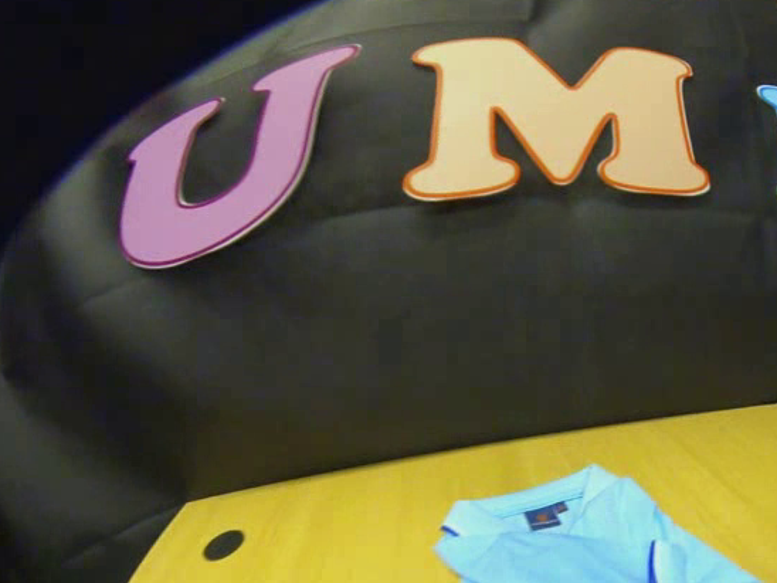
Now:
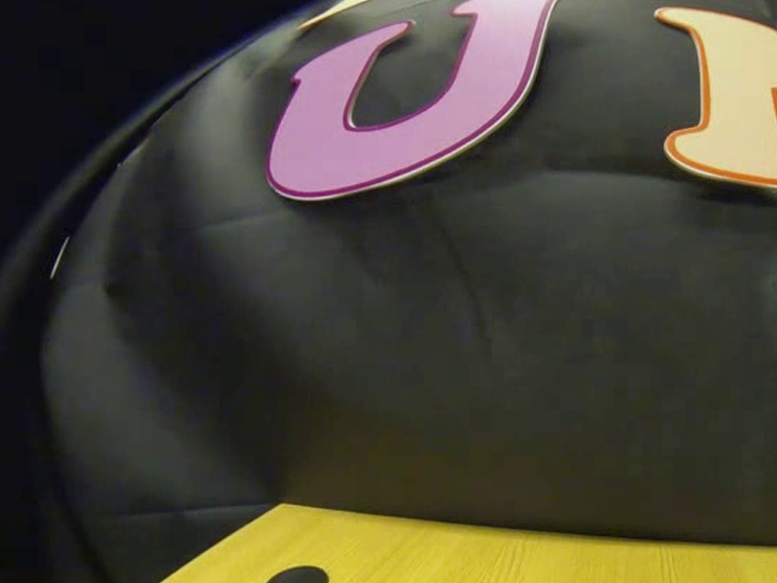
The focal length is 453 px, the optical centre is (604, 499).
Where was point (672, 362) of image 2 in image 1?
[432, 330]
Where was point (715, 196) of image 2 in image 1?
[445, 208]
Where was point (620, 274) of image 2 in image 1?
[387, 279]
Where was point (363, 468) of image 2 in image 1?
[246, 454]
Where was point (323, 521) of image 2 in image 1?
[223, 503]
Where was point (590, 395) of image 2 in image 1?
[384, 364]
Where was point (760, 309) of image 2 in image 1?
[486, 281]
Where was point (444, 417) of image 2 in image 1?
[293, 402]
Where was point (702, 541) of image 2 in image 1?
[488, 446]
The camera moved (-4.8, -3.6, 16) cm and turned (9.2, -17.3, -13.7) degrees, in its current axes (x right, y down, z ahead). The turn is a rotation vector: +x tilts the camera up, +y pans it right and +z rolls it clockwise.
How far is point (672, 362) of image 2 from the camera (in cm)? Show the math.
In image 1: (432, 330)
Lens distortion: too large to triangulate
Estimated depth ≈ 30.4 cm
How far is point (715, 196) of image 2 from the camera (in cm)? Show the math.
In image 1: (445, 208)
Lens distortion: too large to triangulate
Estimated depth ≈ 24.7 cm
